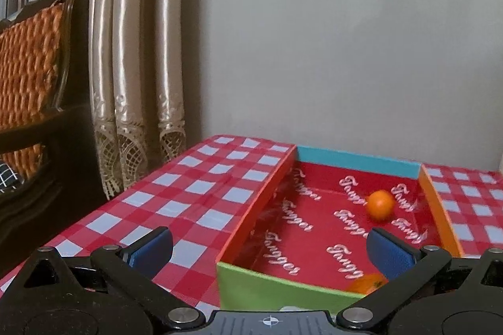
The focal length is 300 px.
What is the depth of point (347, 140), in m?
0.58
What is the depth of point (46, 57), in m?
0.55
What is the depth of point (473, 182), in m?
0.42
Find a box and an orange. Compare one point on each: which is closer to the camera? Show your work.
Box: pixel (296, 250), depth ≈ 26.9 cm
Orange: pixel (380, 203), depth ≈ 31.1 cm
Comparison: 26.9 < 31.1
Closer to the camera: box
